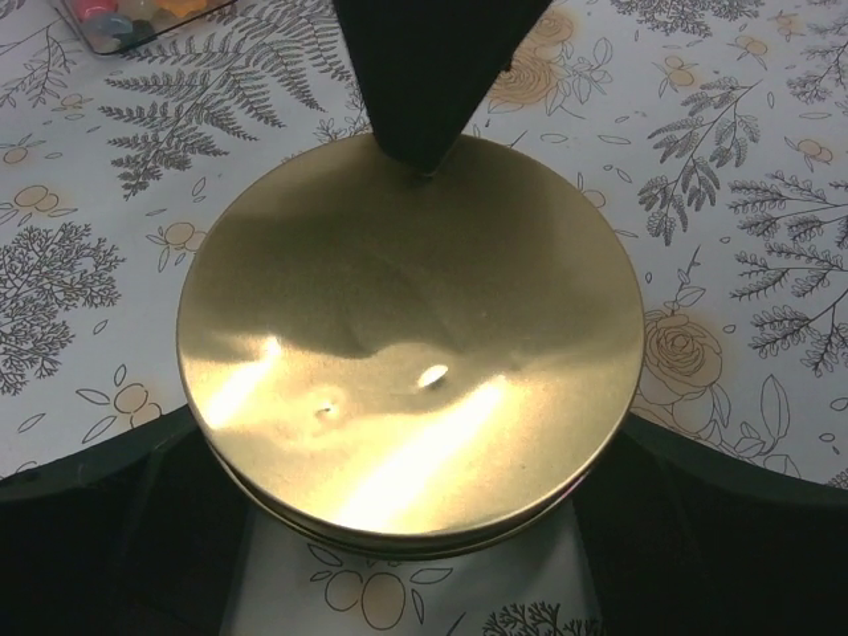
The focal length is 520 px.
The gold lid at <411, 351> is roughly 7.9 centimetres across.
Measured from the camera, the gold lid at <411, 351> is 8.7 centimetres away.
